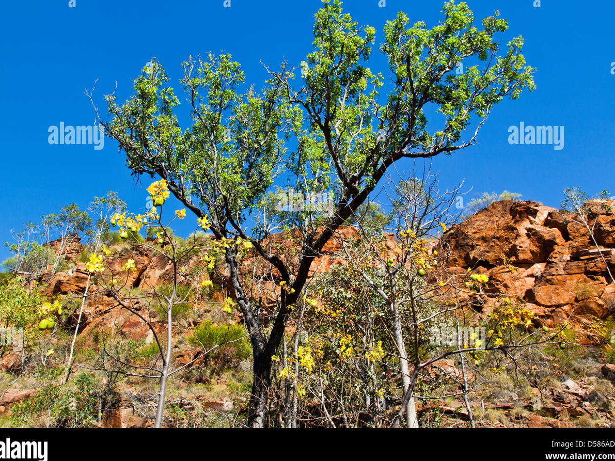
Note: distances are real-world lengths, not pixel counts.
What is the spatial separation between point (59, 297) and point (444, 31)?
7876 mm

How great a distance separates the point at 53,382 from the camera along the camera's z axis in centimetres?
1181

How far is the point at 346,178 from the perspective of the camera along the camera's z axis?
7.03 metres

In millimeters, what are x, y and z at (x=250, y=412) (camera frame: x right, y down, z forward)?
(-1340, 4248, 7738)

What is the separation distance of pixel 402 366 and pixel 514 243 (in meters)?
21.0

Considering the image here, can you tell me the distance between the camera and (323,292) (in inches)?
347

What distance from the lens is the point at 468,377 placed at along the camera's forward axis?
37.7 ft

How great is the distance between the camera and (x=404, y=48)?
22.7ft

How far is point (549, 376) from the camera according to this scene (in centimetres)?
1255

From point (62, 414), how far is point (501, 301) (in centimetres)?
1212

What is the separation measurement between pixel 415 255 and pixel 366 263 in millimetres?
1868

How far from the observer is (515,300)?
4500 mm

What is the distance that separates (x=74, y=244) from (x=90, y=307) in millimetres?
25555

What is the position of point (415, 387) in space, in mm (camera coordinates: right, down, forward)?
(2589, 3780, 7993)

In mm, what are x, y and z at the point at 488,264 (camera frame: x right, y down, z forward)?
(12303, 2272, 22555)

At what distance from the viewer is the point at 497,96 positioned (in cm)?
694

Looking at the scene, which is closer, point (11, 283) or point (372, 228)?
point (372, 228)

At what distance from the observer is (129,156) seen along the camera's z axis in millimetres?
9207

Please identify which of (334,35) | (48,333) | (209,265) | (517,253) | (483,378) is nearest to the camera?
(209,265)

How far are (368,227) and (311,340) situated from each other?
8.09 ft

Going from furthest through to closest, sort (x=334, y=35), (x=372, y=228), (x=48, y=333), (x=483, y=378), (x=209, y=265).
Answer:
(x=48, y=333) > (x=483, y=378) > (x=334, y=35) > (x=372, y=228) > (x=209, y=265)

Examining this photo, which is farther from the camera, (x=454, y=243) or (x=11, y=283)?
(x=454, y=243)
